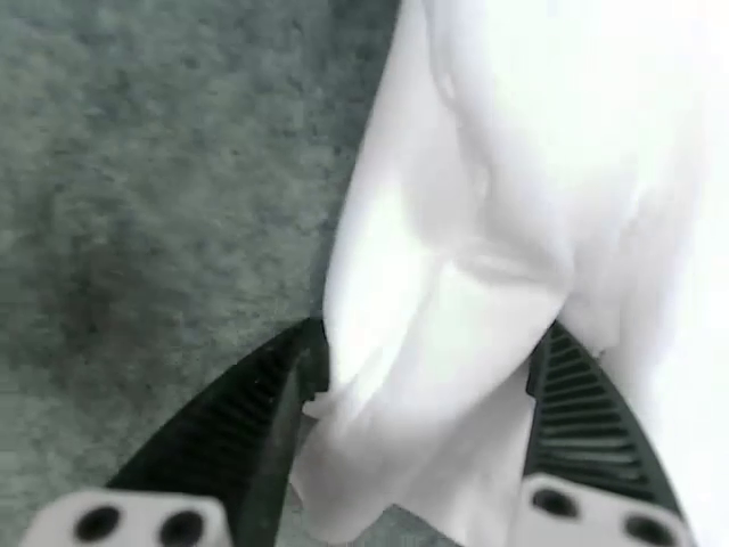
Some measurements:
Input: How far off is the folded white shirt at x=547, y=171 from whoever took this picture? Use a full sentence.
Output: The image puts the folded white shirt at x=547, y=171 at a depth of 4.1 inches.
Input: does the camera sit more than 1.9 inches from point x=65, y=57
Output: Yep
Input: Give me the range from the camera to point x=291, y=78. Use a full sentence.
Output: The range from the camera to point x=291, y=78 is 4.0 inches.
Input: What distance is point x=127, y=523 from the camera at? Use a full sentence.
Output: From the viewpoint of this photo, point x=127, y=523 is 2.8 inches away.
Input: Which has the larger distance to the camera, point x=153, y=24 or point x=416, y=497? Use a full sentence.
Output: Checking point x=153, y=24 against point x=416, y=497, the farther from the camera turns out to be point x=416, y=497.
Input: quick q: point x=486, y=148 under 8.3 inches from the cam?
Output: Yep
